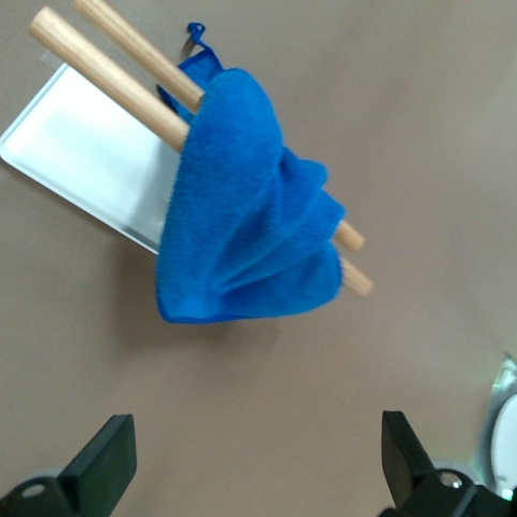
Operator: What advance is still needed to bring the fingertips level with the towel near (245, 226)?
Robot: 83 millimeters
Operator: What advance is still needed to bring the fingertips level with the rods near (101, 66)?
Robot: 45 millimeters
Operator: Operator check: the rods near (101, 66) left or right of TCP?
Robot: Left
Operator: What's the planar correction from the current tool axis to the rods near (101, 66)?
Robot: Left by 77 millimeters and up by 152 millimeters
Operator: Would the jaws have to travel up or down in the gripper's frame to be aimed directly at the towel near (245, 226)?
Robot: Up
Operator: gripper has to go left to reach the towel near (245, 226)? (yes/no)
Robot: Yes
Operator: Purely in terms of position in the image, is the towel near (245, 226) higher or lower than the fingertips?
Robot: Higher
